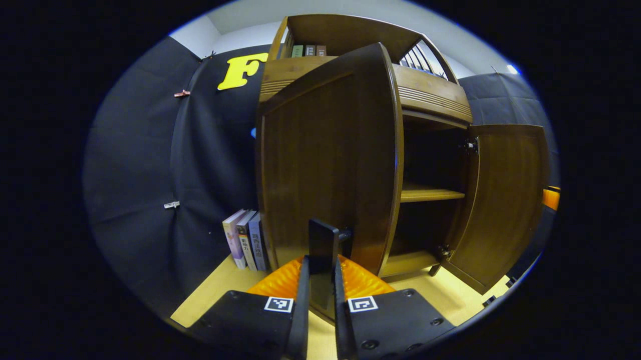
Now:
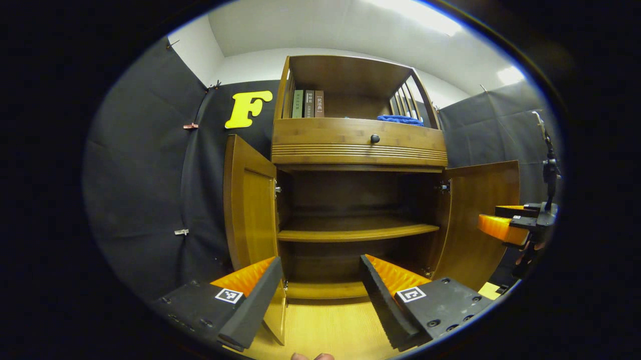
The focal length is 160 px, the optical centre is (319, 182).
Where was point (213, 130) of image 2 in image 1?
[205, 94]
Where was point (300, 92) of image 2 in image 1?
[300, 46]
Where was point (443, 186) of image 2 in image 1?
[470, 144]
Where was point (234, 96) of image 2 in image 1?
[229, 60]
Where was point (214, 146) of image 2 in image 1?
[206, 110]
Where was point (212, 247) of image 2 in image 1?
[205, 220]
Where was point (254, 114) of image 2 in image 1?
[250, 74]
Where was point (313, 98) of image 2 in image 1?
[314, 51]
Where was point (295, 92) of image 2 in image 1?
[294, 47]
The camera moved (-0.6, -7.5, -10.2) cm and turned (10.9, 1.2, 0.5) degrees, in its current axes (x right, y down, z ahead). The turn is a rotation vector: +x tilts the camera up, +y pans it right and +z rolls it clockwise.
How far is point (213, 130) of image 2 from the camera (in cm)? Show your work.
Match in image 1: (205, 94)
Lens distortion: too large to triangulate
Depth ~ 79.6 cm
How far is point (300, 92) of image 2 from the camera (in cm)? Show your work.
Match in image 1: (300, 46)
Lens distortion: too large to triangulate
Depth ~ 66.6 cm
